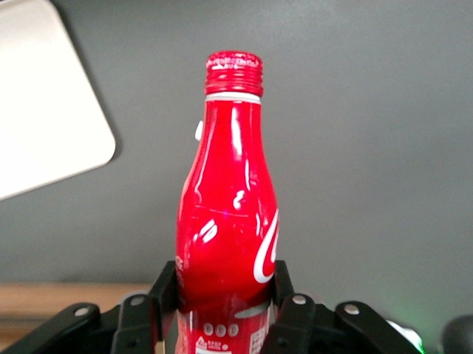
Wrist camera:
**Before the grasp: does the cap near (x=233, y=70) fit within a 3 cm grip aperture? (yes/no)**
Yes.

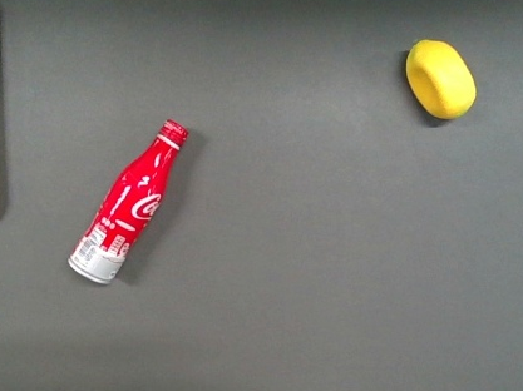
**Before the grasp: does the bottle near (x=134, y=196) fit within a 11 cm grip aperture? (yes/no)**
Yes.

